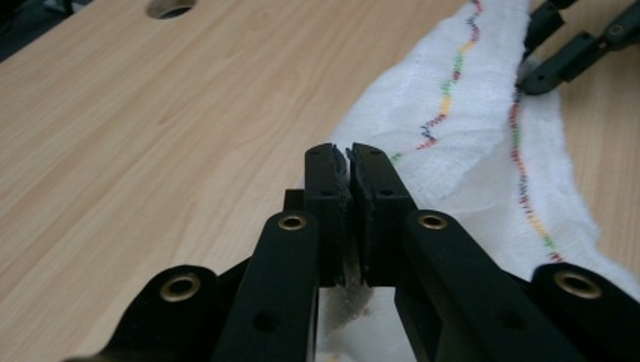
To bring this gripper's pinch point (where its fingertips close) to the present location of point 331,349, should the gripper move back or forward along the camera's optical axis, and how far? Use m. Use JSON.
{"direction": "forward", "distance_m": 0.030}

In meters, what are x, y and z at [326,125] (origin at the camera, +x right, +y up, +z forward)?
(0.004, 0.036, 0.212)

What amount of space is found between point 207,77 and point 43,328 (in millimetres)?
181

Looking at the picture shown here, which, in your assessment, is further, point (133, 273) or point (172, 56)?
point (172, 56)

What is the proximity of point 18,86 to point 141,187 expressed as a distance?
16.8 cm

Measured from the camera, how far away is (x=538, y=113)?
0.666ft

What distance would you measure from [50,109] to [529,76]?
0.331 metres

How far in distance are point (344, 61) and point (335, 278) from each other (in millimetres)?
198

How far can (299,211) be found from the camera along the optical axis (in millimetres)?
80

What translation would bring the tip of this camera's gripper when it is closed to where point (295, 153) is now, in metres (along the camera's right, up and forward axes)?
(-0.020, 0.013, 0.094)

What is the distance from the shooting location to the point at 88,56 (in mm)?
275

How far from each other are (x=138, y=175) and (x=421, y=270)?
0.191 meters

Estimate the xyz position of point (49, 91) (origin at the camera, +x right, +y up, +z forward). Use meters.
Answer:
(-0.212, 0.071, 0.254)

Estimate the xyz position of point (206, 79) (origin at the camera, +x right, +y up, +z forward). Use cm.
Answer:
(-8.6, 7.7, 24.7)

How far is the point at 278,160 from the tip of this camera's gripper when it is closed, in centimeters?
9.7

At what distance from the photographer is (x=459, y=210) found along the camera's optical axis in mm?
166

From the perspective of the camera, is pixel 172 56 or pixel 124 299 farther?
pixel 172 56

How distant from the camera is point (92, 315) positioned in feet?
0.517

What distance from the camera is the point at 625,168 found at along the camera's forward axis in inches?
7.03

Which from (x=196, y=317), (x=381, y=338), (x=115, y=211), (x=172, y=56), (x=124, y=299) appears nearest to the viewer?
(x=196, y=317)

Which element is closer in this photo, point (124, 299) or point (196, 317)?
point (196, 317)

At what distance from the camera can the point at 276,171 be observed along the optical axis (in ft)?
0.641

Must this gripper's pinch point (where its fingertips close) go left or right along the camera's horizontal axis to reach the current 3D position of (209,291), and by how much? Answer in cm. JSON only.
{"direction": "left", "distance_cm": 2.5}

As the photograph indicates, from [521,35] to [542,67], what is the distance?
0.97 inches

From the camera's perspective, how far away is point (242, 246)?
0.171 m

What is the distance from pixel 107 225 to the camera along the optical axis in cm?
18.4

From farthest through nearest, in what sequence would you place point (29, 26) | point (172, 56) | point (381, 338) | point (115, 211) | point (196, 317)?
point (29, 26) → point (172, 56) → point (115, 211) → point (381, 338) → point (196, 317)
